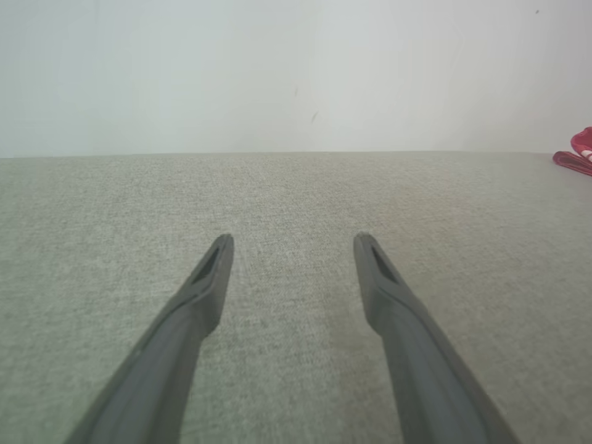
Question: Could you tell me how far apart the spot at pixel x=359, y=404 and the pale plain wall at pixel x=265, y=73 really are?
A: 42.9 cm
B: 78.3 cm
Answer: A

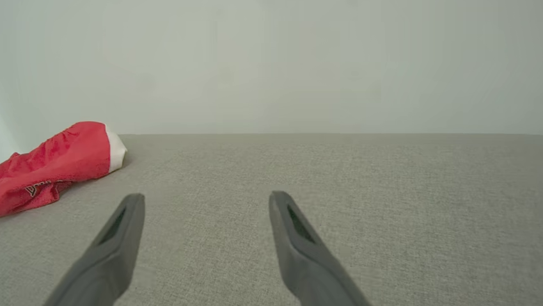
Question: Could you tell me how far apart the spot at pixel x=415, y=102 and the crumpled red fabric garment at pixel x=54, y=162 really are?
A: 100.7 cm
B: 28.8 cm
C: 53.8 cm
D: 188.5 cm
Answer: C

